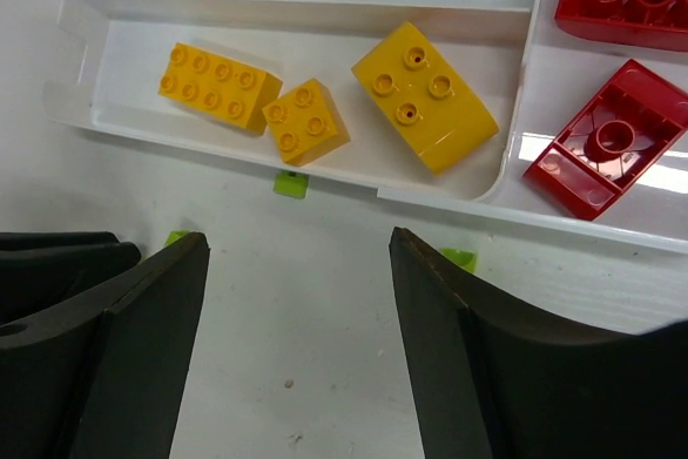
Query: The gripper is over the yellow brick near <425, 100> and must go to the small lime brick near <290, 183>. Which way across the image should it move, right or left?
Result: left
Query: Which way, right or left, would the yellow brick near <425, 100> travel in the picture if someone kicked it straight at the small lime brick near <290, 183>?
Result: left
Query: If the photo is cropped starting at the upper edge, would the small lime brick near <290, 183> be removed before the yellow brick near <425, 100>?
Result: no
